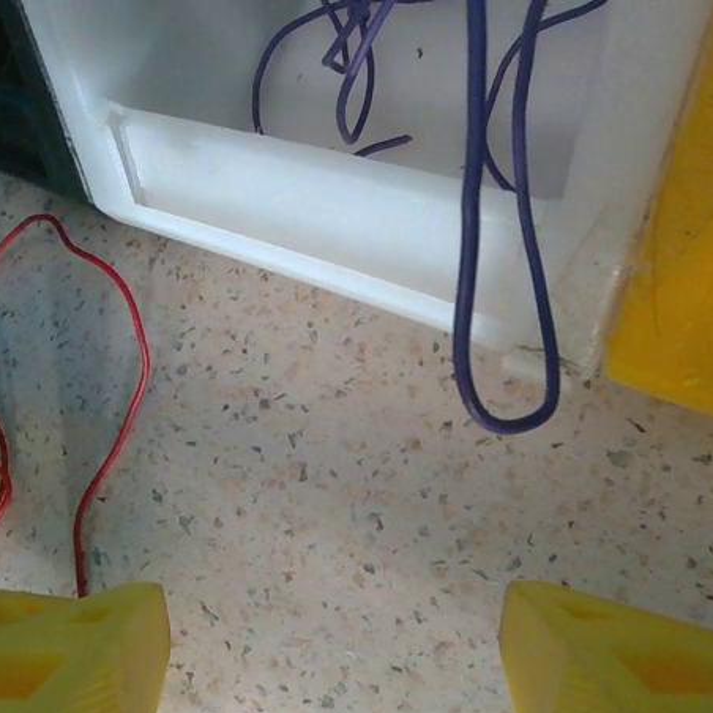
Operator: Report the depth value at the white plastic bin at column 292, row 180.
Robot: 4.5 inches
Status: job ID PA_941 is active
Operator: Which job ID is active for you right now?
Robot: PA_941
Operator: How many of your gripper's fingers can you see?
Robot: I can see two gripper fingers.
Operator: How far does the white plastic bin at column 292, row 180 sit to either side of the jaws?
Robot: 0.3 inches left
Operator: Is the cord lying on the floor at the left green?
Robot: No, it's red.
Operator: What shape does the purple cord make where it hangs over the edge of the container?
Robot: It makes a long, narrow U-shaped loop.
